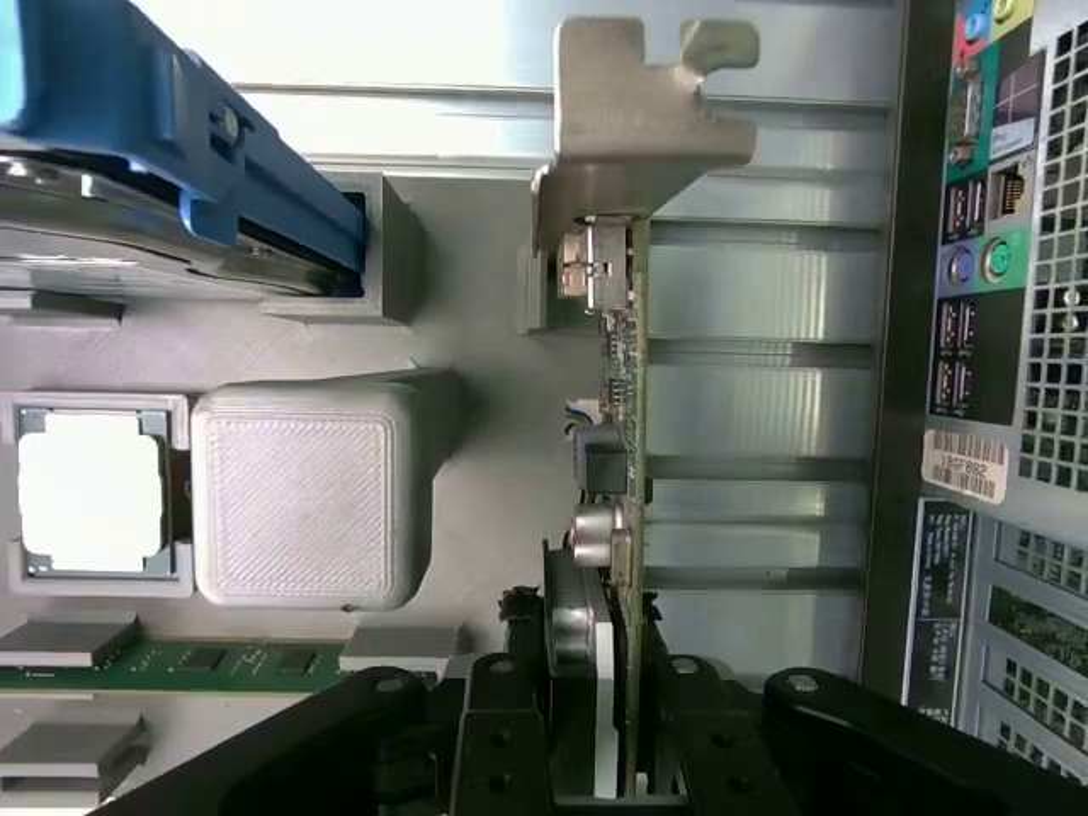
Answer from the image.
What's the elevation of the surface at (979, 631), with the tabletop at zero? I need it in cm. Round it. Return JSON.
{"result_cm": 2}

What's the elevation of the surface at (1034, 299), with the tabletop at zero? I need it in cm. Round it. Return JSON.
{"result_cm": 6}

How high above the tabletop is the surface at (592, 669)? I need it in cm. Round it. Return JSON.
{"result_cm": 11}

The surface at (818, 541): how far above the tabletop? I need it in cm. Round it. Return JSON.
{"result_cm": 0}

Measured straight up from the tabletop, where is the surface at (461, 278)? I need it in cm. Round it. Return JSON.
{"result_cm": 0}

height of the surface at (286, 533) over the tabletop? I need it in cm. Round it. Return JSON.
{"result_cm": 14}

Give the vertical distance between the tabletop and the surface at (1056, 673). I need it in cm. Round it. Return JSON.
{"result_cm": 5}

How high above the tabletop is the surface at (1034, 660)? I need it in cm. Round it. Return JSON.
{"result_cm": 5}

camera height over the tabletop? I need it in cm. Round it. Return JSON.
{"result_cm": 22}

